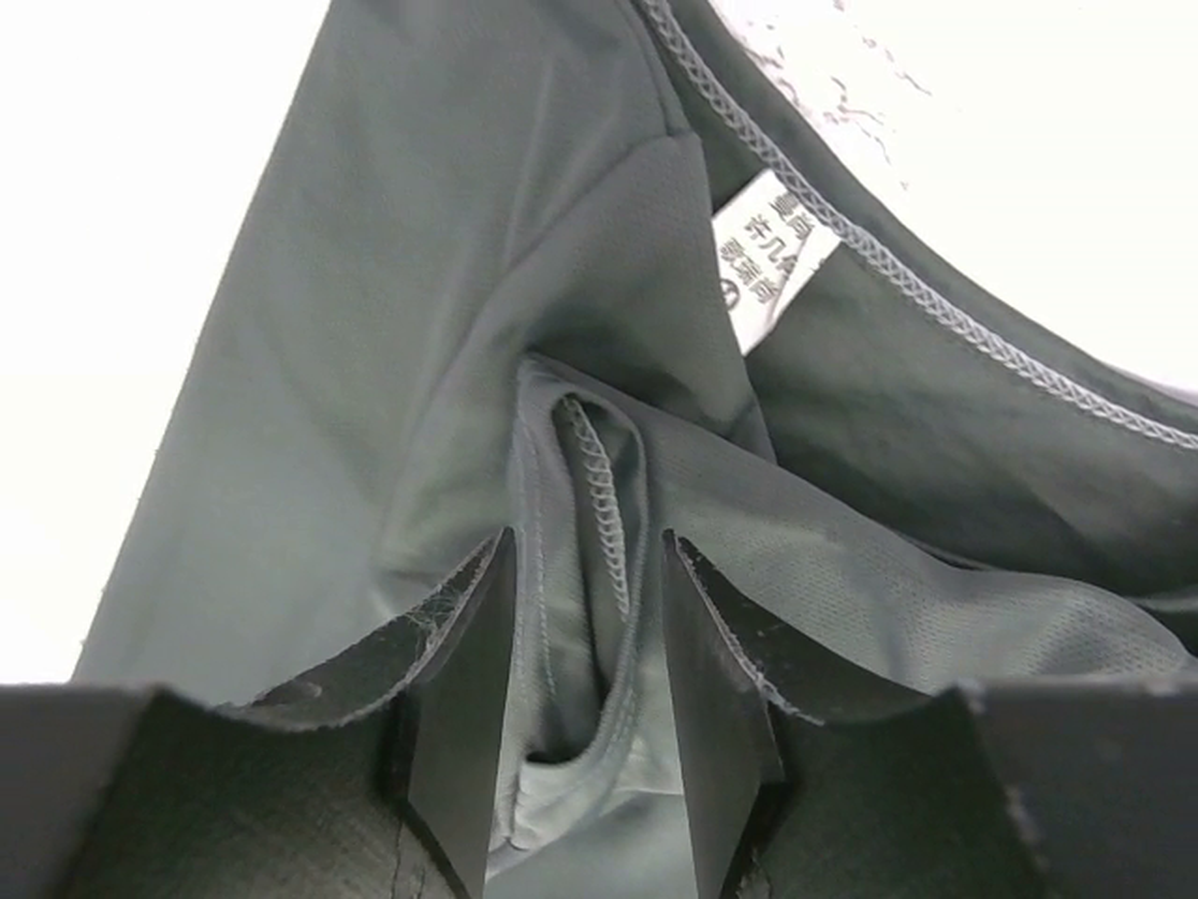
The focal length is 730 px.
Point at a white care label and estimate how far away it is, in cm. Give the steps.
Pixel: (759, 253)
Endpoints: (714, 220), (793, 297)
Apparent size = sqrt((793 - 714)**2 + (297 - 220)**2) = 110 px
Actual size ~ 2.3 cm
Depth = focal length * actual size / apparent size = 730 * 2.3 / 110 = 15.3 cm
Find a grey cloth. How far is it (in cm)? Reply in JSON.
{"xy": [375, 338], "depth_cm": 18.6}
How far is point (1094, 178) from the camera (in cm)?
12.9
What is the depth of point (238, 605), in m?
0.247
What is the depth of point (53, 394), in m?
0.232
